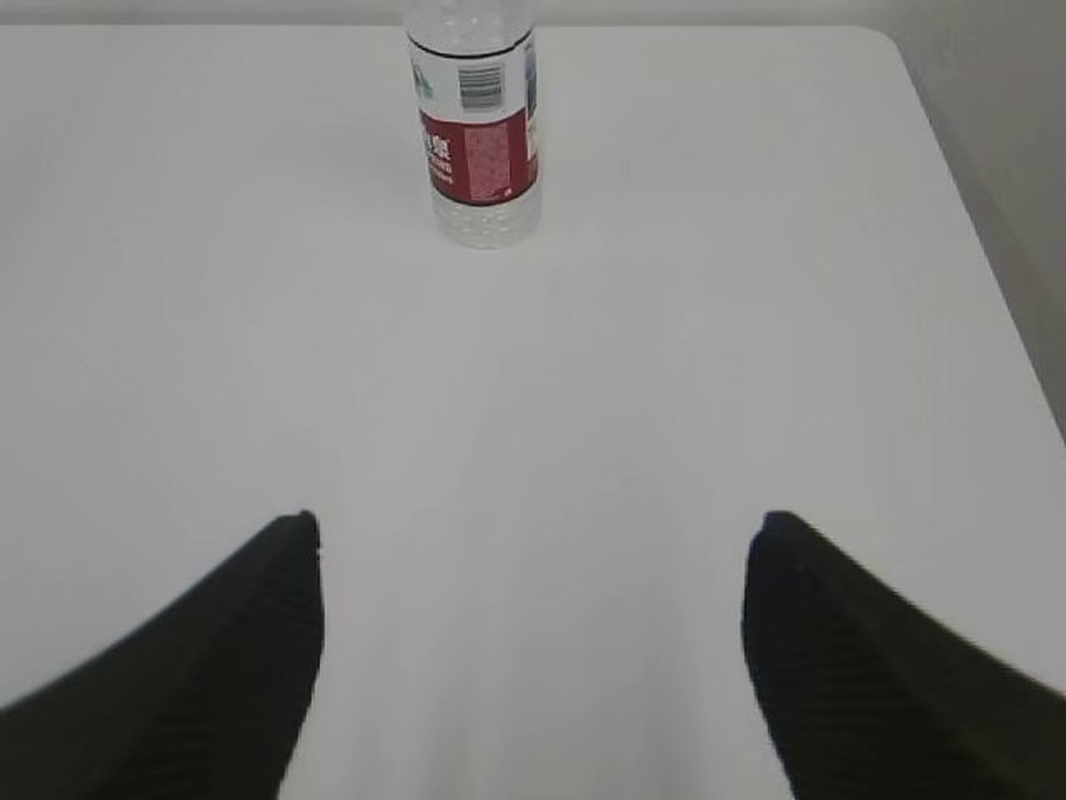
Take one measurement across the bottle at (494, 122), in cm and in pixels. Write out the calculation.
Actual size ≈ 5.7 cm
Edges: (424, 125), (535, 121)
Apparent size = √((535 − 424)² + (125 − 121)²) = 111 px
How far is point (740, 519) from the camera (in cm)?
36.4
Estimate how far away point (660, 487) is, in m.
0.374
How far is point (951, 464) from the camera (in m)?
0.380
